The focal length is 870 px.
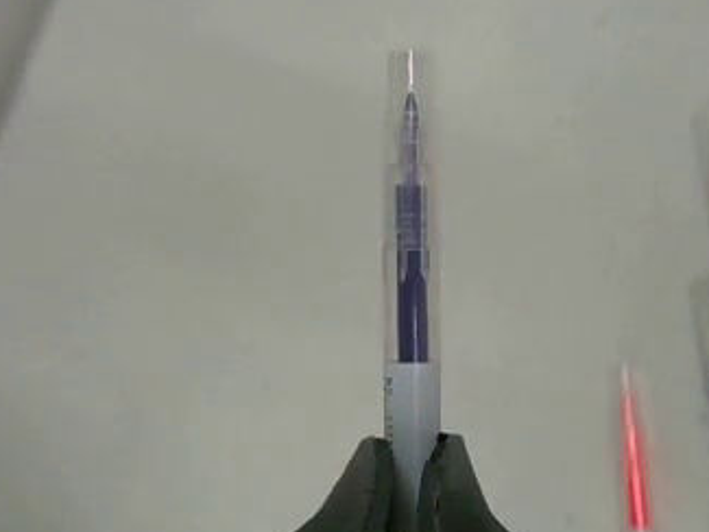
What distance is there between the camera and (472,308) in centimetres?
31.9

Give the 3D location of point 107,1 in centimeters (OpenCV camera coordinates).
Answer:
(-13.7, -14.8, 51.7)

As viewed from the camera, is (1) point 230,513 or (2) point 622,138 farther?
(1) point 230,513

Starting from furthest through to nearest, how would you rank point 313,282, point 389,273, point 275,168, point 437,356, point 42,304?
1. point 42,304
2. point 275,168
3. point 313,282
4. point 389,273
5. point 437,356

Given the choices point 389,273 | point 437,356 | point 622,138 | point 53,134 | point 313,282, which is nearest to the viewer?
point 622,138

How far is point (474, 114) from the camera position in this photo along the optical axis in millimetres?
343

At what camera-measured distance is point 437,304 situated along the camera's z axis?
0.329 meters

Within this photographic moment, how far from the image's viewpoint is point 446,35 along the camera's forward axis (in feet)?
1.189

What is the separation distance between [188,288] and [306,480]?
117 mm

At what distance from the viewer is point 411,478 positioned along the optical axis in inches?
4.72

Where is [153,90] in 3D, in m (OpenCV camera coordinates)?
(-0.103, -0.090, 0.471)

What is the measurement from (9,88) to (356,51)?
10.96 inches

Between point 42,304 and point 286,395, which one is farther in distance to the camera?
point 42,304

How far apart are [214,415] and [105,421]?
0.238 feet

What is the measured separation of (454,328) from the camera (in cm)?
32.2

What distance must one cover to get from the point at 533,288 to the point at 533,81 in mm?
82

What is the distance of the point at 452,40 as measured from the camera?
0.360 meters

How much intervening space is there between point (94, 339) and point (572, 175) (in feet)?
0.850

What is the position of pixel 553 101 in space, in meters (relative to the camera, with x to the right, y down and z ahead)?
(0.075, -0.061, 0.323)

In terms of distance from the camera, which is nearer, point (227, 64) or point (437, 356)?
point (437, 356)

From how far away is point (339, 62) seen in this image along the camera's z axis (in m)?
0.395

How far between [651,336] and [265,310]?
17.3 centimetres

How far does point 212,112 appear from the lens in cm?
43.7
